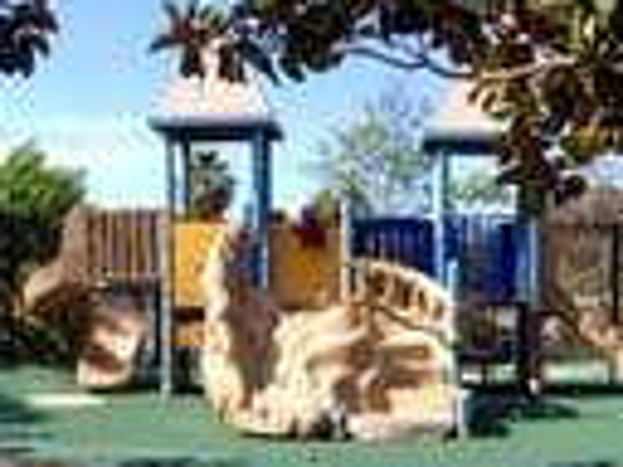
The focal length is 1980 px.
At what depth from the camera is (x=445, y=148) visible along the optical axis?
20330mm

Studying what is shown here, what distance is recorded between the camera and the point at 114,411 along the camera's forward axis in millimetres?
17963

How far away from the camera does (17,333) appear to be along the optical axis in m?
26.3

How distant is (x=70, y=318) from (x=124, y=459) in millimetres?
8680

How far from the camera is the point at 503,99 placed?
8389 mm

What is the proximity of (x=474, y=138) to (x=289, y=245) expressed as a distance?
2.14m

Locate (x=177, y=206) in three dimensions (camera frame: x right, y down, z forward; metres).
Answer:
(-1.33, -0.27, 21.12)

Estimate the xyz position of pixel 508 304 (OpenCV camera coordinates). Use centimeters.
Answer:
(189, 67, 1914)

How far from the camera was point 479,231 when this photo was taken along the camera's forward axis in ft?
64.2

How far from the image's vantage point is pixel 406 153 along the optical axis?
165 ft

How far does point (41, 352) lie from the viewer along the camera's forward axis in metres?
26.2

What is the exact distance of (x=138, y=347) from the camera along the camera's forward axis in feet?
68.8

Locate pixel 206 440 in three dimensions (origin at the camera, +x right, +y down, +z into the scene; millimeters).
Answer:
(-754, 1543, 15131)

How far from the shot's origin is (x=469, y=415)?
16.0 meters

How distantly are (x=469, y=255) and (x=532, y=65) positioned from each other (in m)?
11.8
